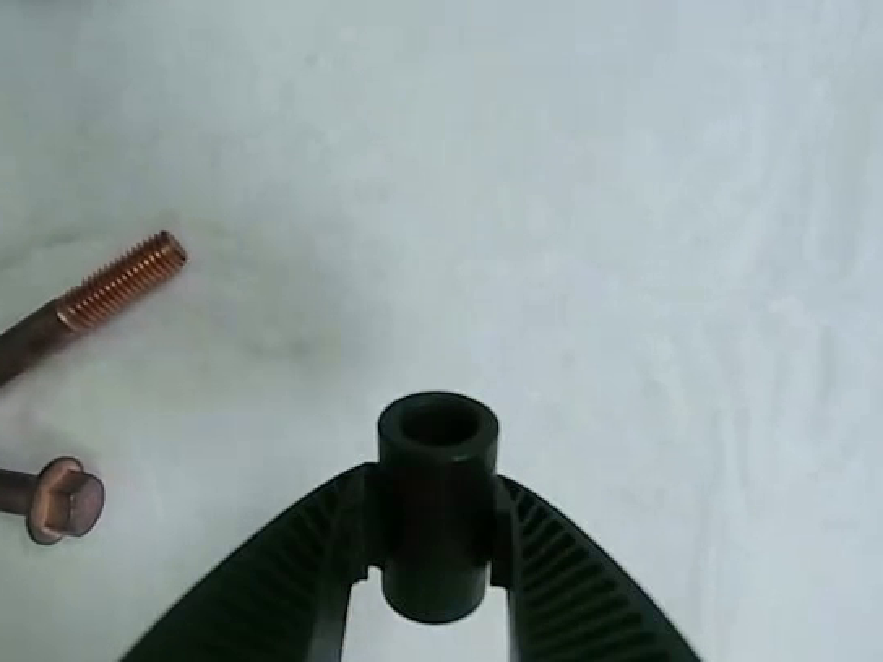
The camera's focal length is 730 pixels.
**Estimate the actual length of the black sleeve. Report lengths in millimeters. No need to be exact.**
43 millimeters

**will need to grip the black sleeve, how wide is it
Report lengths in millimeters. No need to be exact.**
21 millimeters

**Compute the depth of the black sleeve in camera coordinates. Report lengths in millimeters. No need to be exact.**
116 millimeters

